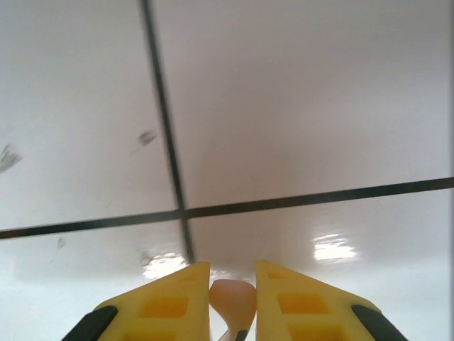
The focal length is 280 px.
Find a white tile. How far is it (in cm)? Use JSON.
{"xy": [299, 97], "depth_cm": 9.6}
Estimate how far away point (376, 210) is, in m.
0.10
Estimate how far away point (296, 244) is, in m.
0.11
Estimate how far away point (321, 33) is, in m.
0.09
